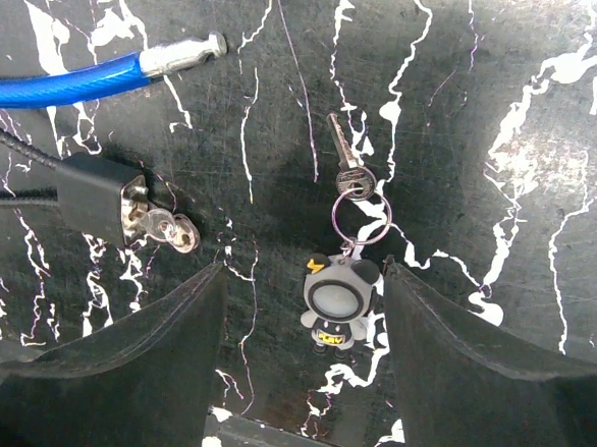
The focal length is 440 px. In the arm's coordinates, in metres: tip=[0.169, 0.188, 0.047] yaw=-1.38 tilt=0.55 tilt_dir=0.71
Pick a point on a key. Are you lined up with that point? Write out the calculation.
Key: pixel (355, 179)
Going straight down, the gripper lands at: (329, 228)
Offset right in the picture: about 0.010 m
Offset up in the picture: about 0.022 m
Picture right, in the arm's axes = (cos(yaw), sin(yaw)) = (cos(-1.38), sin(-1.38)) = (0.190, -0.982)
Picture up, in the arm's axes = (-sin(yaw), cos(yaw)) = (0.982, 0.190)
Move = offset right * picture right + offset up * picture up = 0.010 * (0.190, -0.982) + 0.022 * (0.982, 0.190) = (0.024, -0.006) m
New position = tip + move = (0.169, 0.188) + (0.024, -0.006) = (0.193, 0.182) m
Distance to move = sqrt(0.024^2 + (-0.006)^2) = 0.025 m
Lined up (within 0.02 m)? 0.025 >= 0.02, so no
